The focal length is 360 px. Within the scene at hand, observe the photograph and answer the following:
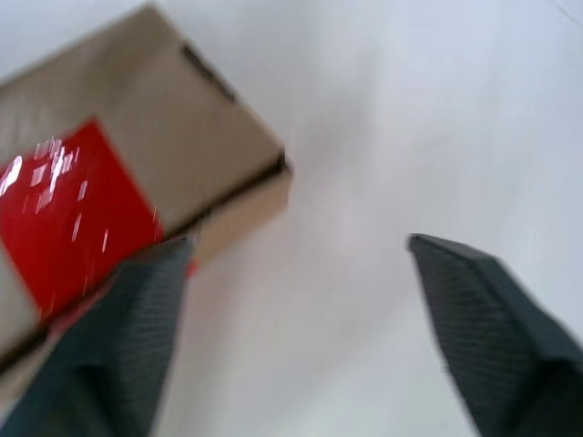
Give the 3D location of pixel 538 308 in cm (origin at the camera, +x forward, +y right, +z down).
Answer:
(6.2, 4.5, 1.6)

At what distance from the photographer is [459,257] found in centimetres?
7.6

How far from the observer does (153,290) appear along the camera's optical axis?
6.9 cm

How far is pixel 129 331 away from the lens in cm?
6.0

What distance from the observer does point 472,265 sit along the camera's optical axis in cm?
7.2

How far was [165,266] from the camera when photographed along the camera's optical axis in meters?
0.075

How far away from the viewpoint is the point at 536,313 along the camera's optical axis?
6.1cm

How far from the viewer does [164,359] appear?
74 millimetres

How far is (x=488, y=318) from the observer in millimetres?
65

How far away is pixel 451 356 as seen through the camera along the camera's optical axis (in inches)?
3.10

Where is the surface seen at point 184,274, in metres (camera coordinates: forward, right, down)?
(0.088, -0.025, 0.014)

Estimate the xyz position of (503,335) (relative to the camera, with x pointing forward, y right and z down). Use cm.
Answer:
(6.2, 3.8, 2.1)
